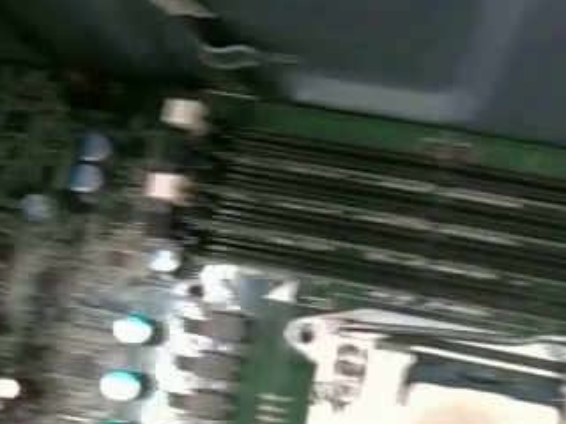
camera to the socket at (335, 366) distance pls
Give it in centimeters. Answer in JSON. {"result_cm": 18.2}
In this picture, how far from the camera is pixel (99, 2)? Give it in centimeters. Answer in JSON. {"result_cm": 17.0}
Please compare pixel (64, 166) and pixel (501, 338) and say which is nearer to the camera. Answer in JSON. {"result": "pixel (501, 338)"}
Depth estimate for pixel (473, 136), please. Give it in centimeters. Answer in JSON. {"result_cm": 19.5}
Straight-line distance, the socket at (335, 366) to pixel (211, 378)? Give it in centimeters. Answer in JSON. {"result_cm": 3.4}
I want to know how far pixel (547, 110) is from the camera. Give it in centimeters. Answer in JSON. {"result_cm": 17.9}
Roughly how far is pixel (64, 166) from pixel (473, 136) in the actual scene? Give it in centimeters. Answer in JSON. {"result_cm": 11.7}
